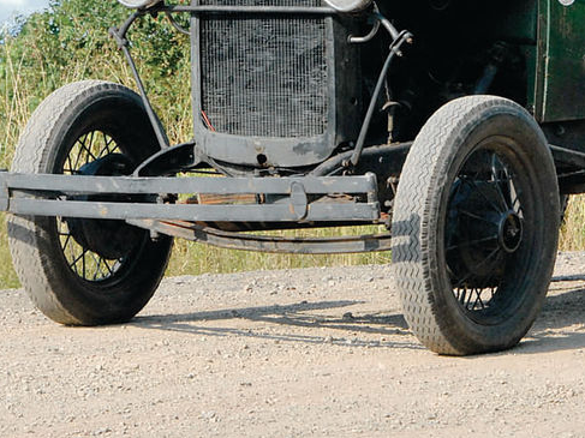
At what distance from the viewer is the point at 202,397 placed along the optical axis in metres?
5.38

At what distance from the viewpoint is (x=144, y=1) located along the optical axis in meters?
6.45

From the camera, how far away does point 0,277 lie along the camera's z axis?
937cm

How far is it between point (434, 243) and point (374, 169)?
500 millimetres

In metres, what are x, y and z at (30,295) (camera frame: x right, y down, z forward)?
(-1.06, 0.31, 6.93)

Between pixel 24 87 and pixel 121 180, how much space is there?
7.05 metres

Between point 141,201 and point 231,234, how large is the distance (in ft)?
2.14

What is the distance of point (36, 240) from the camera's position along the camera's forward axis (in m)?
6.73

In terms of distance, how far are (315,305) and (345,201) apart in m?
1.83

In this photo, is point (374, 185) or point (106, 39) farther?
point (106, 39)

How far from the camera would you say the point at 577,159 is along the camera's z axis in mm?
6403

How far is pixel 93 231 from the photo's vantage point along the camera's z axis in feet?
22.8

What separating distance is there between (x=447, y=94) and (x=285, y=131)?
2.42 ft

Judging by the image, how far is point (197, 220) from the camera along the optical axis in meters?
6.03

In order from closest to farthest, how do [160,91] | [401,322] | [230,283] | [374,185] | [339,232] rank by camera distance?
[374,185], [401,322], [230,283], [339,232], [160,91]

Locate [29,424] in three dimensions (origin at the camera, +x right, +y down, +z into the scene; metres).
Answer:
(-0.78, 0.61, 5.10)

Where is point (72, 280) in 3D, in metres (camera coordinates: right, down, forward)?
(-0.89, 0.25, 6.91)

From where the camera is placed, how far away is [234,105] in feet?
20.9

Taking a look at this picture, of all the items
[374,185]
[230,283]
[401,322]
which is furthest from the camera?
[230,283]

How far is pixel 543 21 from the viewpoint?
6.48 m

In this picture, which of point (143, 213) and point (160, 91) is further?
point (160, 91)

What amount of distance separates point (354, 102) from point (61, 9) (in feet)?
31.1
